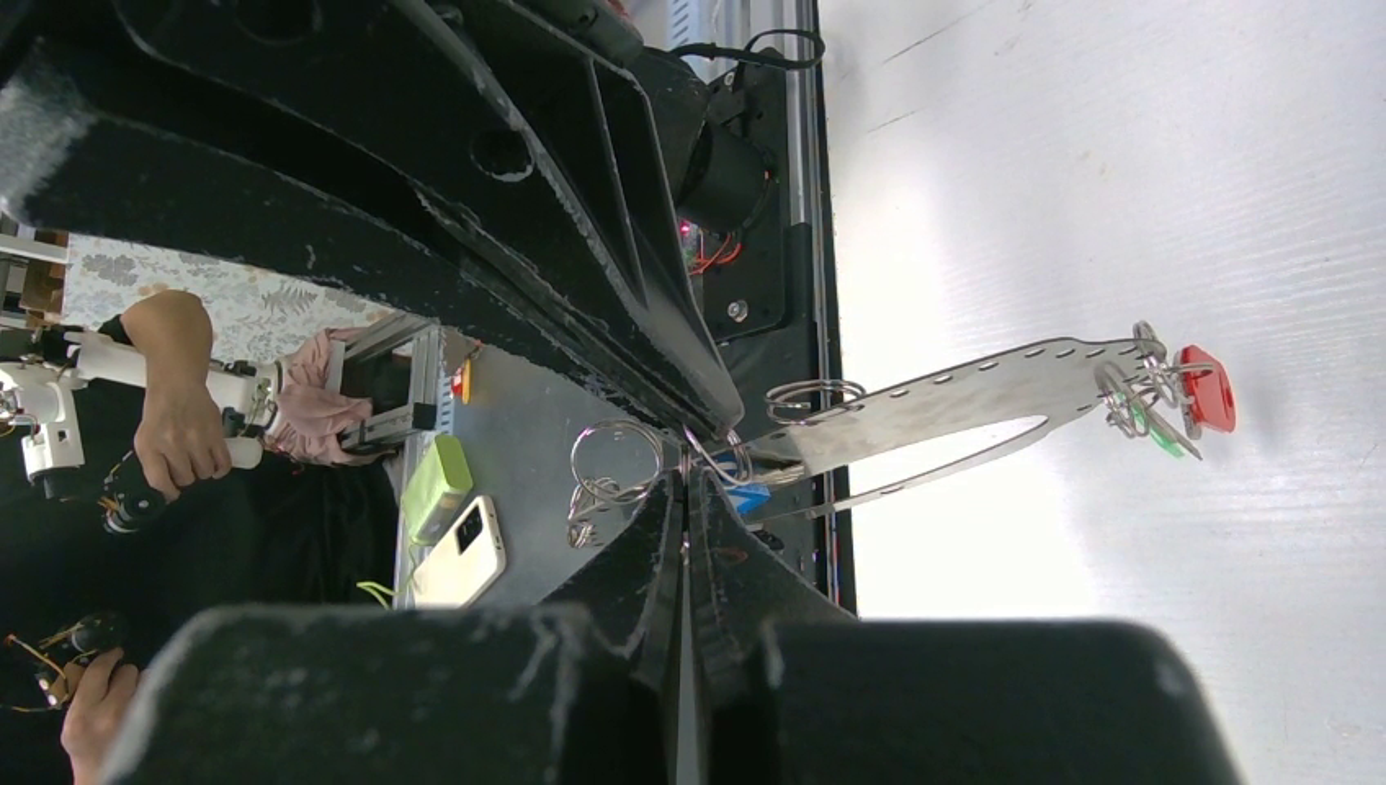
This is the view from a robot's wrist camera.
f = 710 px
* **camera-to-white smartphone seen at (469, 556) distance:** 25.8 inches
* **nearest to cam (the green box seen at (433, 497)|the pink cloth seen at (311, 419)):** The green box
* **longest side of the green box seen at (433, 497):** 4.3 inches
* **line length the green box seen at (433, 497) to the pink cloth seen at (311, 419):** 13.2 inches
